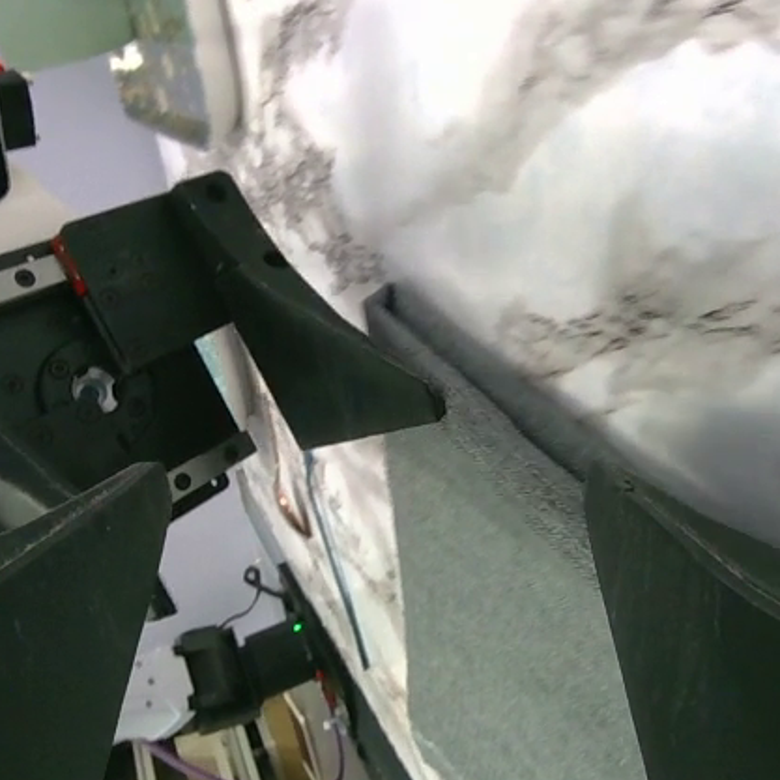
- Euclidean distance to the grey cloth at column 520, row 715 from fingertips (metres): 0.153
